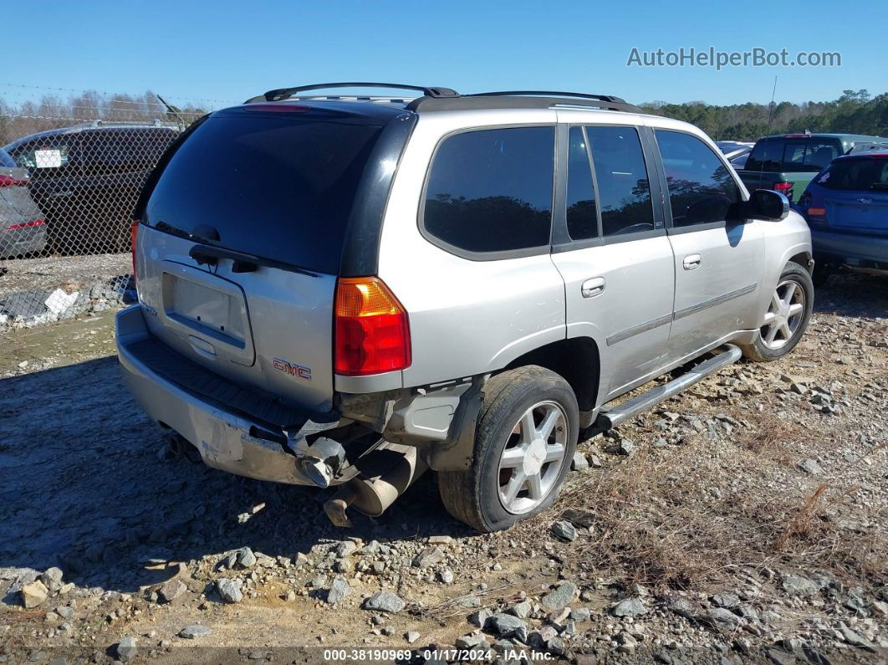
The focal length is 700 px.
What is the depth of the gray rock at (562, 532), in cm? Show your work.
Endpoints: (550, 531), (576, 531)
Actual size ≈ 12.6 cm
Size in pixels = 576 - 550 = 26 px
Distance from the camera = focal length · actual size / size in pixels = 700 · 12.6 / 26 = 339.2 cm
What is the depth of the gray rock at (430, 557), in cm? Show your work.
Endpoints: (413, 563), (442, 552)
Actual size ≈ 14.1 cm
Size in pixels = √((442 - 413)² + (563 - 552)²) = 31 px
Distance from the camera = focal length · actual size / size in pixels = 700 · 14.1 / 31 = 318.4 cm
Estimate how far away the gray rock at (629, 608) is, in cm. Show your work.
Endpoints: (611, 609), (647, 608)
Actual size ≈ 14.6 cm
Size in pixels = √((647 - 611)² + (609 - 608)²) = 36 px
Distance from the camera = focal length · actual size / size in pixels = 700 · 14.6 / 36 = 283.9 cm
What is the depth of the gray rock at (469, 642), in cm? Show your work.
Endpoints: (454, 645), (488, 642)
Actual size ≈ 12.8 cm
Size in pixels = √((488 - 454)² + (645 - 642)²) = 34 px
Distance from the camera = focal length · actual size / size in pixels = 700 · 12.8 / 34 = 263.5 cm
